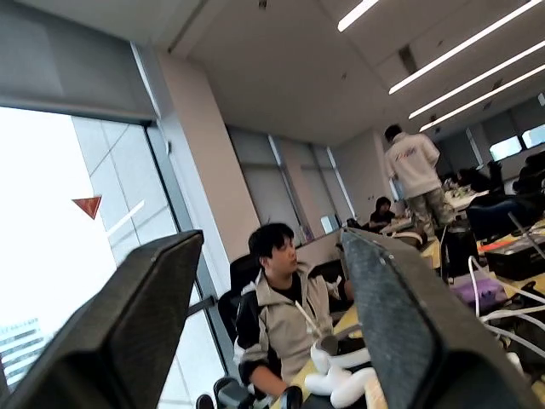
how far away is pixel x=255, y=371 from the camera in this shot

Around 40.9 inches

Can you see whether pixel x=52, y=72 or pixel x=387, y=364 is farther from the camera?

Pixel x=52, y=72

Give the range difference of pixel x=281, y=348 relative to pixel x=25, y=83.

Around -9.2 inches

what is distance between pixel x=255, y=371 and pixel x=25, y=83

Around 71.3 inches

